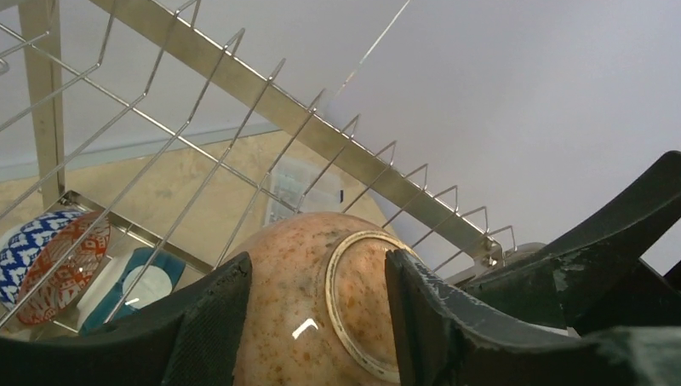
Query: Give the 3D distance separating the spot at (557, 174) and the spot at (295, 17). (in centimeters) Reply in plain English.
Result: The estimated distance from the spot at (295, 17) to the spot at (557, 174) is 48.8 centimeters.
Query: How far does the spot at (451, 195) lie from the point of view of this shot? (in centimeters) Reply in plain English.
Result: In camera coordinates, the spot at (451, 195) has a depth of 72.5 centimeters.
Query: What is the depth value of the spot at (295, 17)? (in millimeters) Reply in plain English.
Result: From where the picture was taken, the spot at (295, 17) is about 560 millimeters away.
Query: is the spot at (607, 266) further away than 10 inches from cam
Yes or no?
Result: no
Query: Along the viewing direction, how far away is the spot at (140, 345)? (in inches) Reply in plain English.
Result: The range from the camera to the spot at (140, 345) is 2.6 inches.
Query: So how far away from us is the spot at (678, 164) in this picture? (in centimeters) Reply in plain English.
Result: The spot at (678, 164) sits 16.1 centimeters from the camera.
